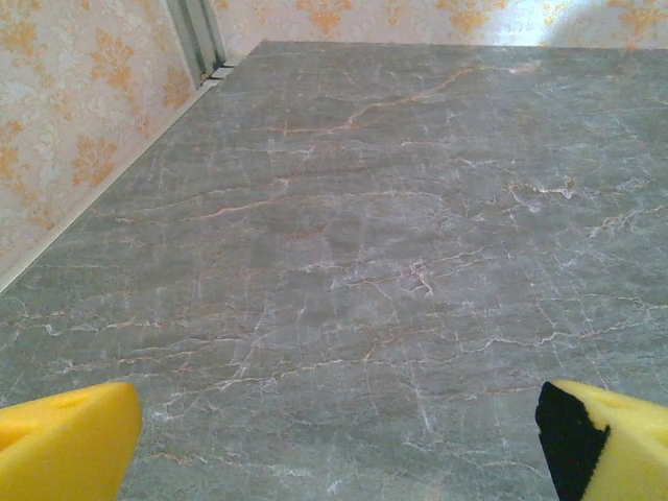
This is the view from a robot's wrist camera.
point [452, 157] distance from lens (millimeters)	277
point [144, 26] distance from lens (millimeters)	401
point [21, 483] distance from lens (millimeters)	63
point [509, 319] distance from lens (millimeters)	188
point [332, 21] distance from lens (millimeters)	425
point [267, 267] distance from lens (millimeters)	225
